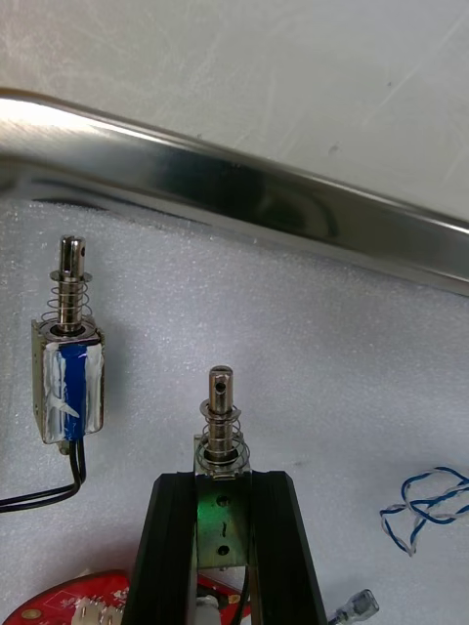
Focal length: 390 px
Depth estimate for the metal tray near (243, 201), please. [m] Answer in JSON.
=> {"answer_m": 0.073}
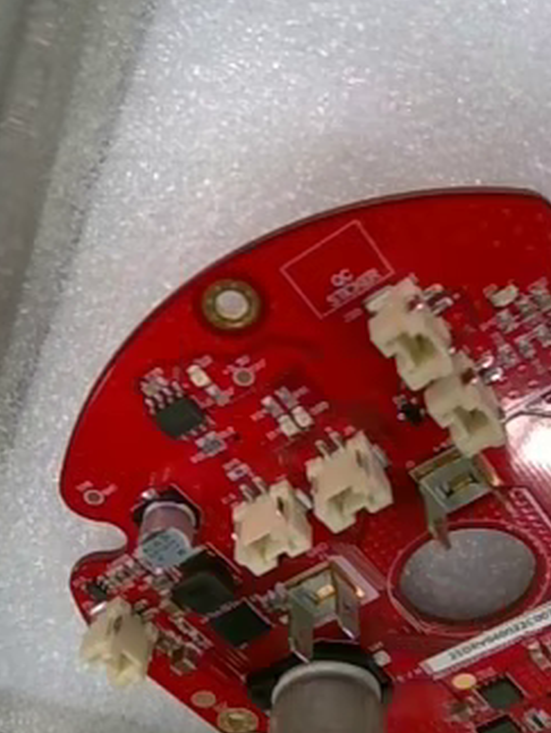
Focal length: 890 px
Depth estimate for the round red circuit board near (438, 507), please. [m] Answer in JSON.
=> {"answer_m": 0.108}
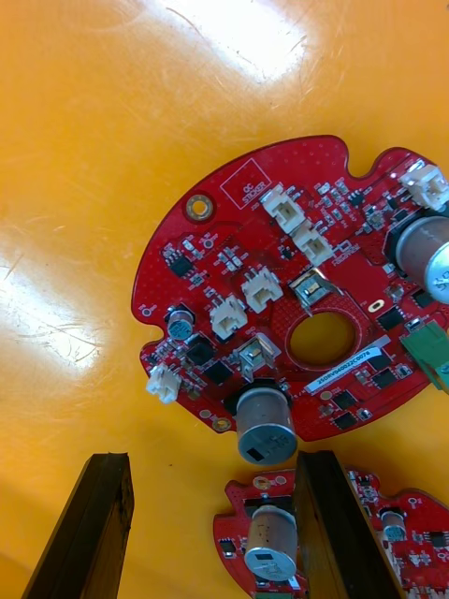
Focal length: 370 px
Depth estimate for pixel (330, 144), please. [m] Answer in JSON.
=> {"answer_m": 0.079}
